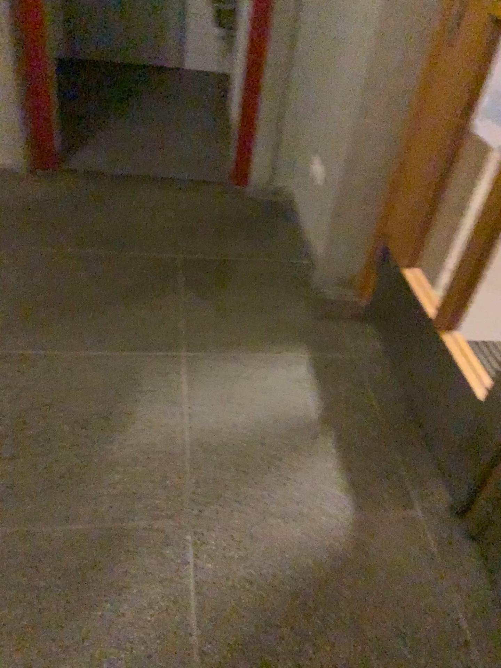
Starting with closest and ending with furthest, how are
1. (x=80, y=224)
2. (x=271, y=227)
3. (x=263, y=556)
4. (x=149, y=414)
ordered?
(x=263, y=556) < (x=149, y=414) < (x=80, y=224) < (x=271, y=227)

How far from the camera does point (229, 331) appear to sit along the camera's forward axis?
2.20 metres

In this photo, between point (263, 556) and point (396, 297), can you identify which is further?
point (396, 297)

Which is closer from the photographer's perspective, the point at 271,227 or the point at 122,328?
the point at 122,328

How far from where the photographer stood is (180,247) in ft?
8.66

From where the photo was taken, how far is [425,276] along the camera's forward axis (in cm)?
243

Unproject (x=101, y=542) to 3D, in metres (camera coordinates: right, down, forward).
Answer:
(-0.38, 0.56, 1.44)

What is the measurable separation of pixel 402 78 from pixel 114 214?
4.98 feet

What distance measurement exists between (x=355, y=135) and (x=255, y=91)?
3.34 feet

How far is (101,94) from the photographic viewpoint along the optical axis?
13.8ft

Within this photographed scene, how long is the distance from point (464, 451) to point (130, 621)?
1031 millimetres

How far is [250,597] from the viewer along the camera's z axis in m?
1.39

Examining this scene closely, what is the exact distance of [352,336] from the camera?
228 centimetres

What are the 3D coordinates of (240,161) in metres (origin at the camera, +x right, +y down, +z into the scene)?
(-0.05, -0.93, 3.16)

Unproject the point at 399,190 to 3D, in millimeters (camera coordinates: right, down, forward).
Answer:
(571, -520, 2125)

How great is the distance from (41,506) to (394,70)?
5.87 feet

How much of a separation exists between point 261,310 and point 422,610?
1.28m

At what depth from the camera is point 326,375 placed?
2076mm

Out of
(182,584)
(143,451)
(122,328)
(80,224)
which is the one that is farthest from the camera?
(80,224)

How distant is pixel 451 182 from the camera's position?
2.05 m

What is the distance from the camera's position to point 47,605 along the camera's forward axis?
4.30ft

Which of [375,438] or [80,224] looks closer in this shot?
[375,438]

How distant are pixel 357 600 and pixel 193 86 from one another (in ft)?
13.9
